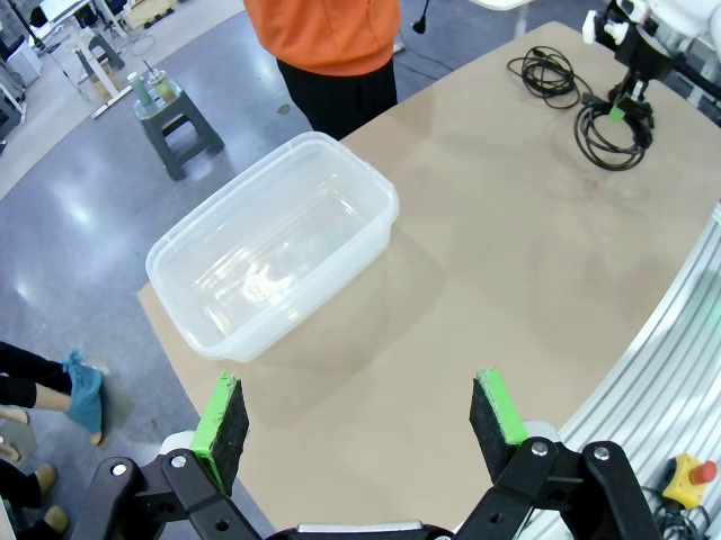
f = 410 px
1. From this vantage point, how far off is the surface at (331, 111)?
Close to 35.5in.
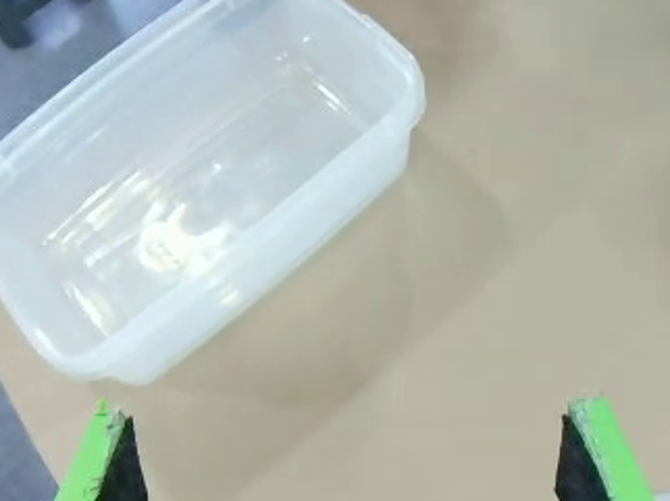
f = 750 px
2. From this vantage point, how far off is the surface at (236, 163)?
Close to 25.0in.
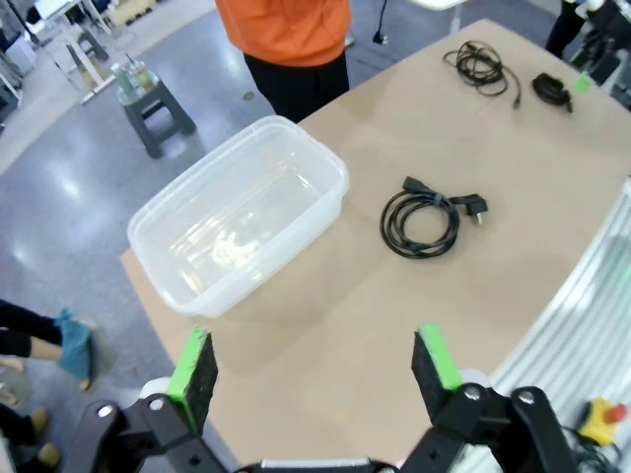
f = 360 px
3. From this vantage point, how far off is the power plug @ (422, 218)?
Close to 23.4in.
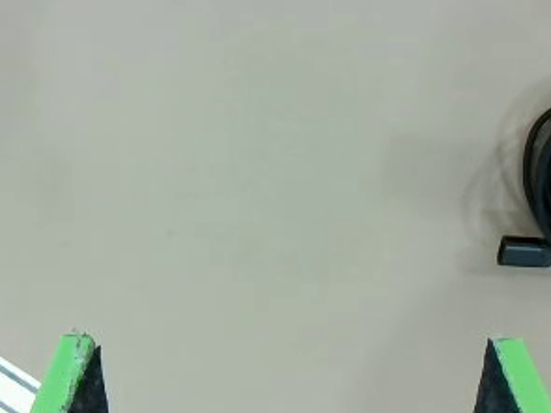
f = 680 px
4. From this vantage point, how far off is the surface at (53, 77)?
Close to 15.2in.
